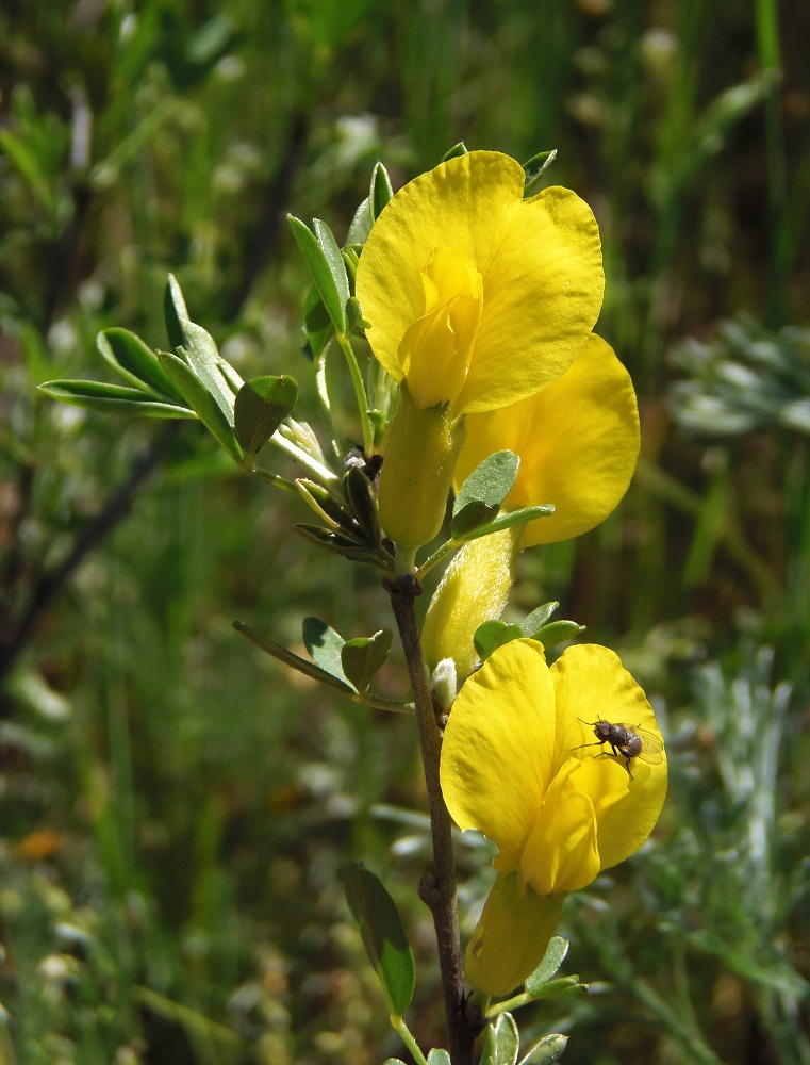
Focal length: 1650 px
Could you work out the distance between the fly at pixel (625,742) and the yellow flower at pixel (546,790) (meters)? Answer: Approx. 0.006 m.
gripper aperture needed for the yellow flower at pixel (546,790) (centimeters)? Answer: Approx. 1.4 cm.
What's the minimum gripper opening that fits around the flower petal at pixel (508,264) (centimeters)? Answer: Approx. 1.6 cm.
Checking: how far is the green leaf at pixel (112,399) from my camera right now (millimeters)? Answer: Approx. 114 mm.
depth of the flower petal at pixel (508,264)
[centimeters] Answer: Approx. 10.8 cm.
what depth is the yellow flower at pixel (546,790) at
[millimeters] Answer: Approx. 109 mm.
